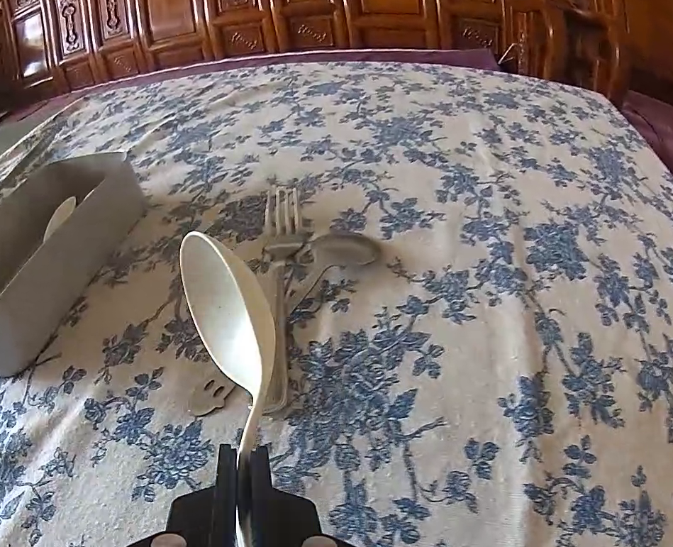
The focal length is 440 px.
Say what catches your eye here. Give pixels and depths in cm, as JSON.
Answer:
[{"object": "metal spoon", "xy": [348, 247], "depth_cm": 29.1}, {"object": "blue floral cloth", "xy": [529, 301], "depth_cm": 24.9}, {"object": "tray", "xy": [47, 308], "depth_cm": 24.4}, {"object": "large white spoon", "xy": [227, 308], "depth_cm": 15.8}, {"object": "metal fork", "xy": [284, 216], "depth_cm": 32.5}]

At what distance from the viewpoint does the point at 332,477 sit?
17.5 centimetres

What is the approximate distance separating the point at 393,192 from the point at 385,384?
0.583 ft

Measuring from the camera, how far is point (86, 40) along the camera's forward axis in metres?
1.319

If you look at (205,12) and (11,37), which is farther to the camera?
(11,37)

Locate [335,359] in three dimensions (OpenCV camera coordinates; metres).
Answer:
(0.000, 0.044, 0.223)

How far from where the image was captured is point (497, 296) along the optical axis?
9.95 inches

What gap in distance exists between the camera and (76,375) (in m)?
0.223

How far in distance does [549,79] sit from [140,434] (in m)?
0.812

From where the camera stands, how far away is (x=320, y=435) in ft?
0.626

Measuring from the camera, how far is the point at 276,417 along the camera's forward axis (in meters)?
0.199

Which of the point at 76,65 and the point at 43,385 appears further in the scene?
the point at 76,65

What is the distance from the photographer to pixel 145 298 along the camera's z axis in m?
0.270

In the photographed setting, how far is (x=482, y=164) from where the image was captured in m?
0.375

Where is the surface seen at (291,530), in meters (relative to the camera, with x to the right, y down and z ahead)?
(-0.007, 0.053, 0.079)

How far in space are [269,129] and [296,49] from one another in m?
0.956

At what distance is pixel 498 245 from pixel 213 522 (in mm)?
262

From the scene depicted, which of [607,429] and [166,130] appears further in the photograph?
[166,130]
